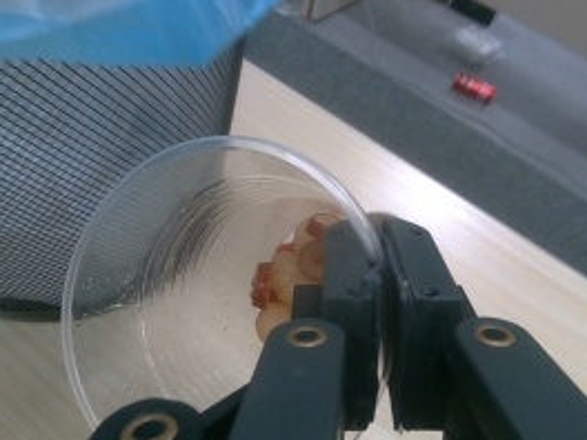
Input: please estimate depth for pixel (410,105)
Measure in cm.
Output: Looks like 151.3 cm.
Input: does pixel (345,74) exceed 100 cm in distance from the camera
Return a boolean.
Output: True
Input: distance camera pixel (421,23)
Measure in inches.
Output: Its depth is about 72.6 in.
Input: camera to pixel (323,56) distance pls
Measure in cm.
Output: I'd say 159.5 cm.
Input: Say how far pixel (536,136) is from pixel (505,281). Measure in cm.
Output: I get 138.3 cm.
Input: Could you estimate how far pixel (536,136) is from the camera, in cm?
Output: Maybe 153.1 cm.
